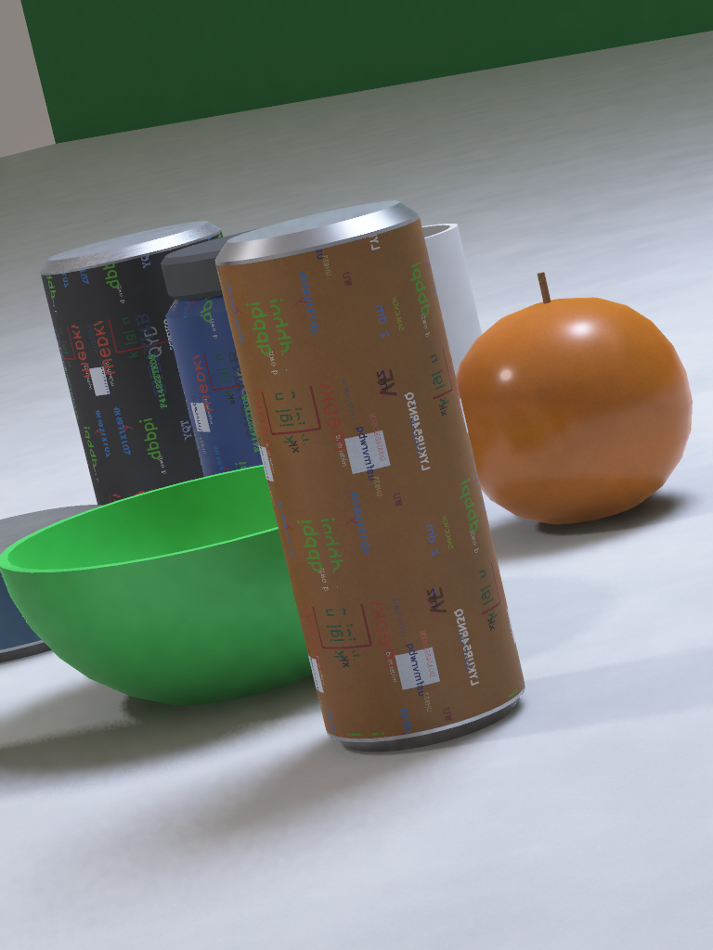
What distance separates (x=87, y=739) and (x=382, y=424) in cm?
16.2

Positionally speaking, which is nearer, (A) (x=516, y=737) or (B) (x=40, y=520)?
(A) (x=516, y=737)

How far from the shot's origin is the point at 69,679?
932 millimetres

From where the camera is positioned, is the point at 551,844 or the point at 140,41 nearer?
the point at 551,844

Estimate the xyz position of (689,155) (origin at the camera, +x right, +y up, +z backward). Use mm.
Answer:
(257, 247, -2309)

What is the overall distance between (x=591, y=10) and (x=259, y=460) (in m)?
3.59

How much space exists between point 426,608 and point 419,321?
7.2 centimetres

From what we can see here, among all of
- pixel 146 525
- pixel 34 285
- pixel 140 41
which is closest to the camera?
pixel 146 525

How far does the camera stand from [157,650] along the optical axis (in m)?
0.83

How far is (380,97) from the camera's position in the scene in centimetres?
462.8

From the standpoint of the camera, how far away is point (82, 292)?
1163 millimetres

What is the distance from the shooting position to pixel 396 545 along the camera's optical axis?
29.25 inches

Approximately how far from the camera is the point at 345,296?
73.3 centimetres

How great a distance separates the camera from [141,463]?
3.840ft

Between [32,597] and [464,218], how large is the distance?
4.597 feet

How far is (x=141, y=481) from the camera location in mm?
1172

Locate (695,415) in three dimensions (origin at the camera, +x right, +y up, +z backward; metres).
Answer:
(0.130, 0.023, -1.146)
